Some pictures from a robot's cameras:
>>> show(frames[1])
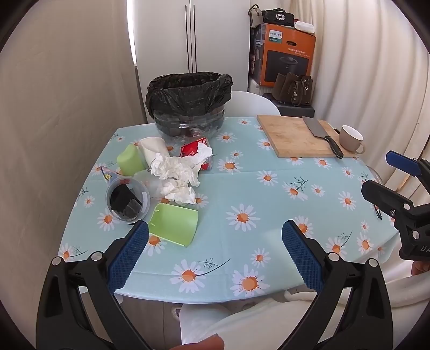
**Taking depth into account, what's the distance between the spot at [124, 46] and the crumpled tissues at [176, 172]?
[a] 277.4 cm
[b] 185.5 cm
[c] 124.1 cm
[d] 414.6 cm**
c

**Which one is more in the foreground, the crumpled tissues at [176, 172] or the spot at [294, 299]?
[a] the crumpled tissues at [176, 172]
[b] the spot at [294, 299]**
b

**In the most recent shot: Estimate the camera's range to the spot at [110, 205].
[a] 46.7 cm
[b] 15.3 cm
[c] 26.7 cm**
c

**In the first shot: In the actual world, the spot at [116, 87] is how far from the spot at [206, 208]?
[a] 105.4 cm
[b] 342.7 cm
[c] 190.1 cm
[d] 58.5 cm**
a

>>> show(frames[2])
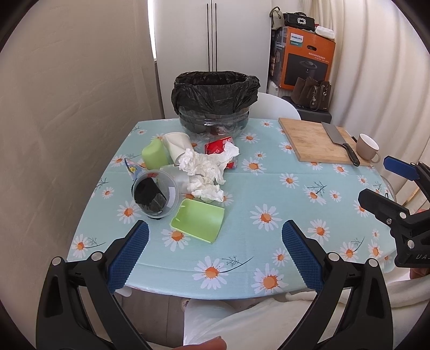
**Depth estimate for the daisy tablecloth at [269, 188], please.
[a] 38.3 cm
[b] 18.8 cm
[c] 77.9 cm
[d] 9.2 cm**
a

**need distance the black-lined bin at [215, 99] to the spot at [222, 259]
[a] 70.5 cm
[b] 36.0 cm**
b

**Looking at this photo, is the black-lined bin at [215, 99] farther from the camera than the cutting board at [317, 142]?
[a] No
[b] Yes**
a

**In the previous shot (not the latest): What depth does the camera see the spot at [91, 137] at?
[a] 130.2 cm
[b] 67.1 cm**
b

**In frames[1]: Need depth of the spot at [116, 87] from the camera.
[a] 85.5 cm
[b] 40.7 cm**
a

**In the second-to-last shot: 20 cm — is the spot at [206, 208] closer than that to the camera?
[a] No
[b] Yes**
a

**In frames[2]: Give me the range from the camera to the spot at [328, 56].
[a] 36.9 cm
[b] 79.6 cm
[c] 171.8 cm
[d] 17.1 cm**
b

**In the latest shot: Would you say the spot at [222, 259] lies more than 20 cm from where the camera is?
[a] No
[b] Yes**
b

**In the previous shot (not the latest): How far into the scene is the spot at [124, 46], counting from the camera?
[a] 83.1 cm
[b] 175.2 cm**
a

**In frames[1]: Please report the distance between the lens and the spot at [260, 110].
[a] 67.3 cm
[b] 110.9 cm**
a

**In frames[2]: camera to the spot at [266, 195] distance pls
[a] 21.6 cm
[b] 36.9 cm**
b

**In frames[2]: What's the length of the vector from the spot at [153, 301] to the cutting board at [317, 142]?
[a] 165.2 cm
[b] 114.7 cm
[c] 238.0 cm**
b

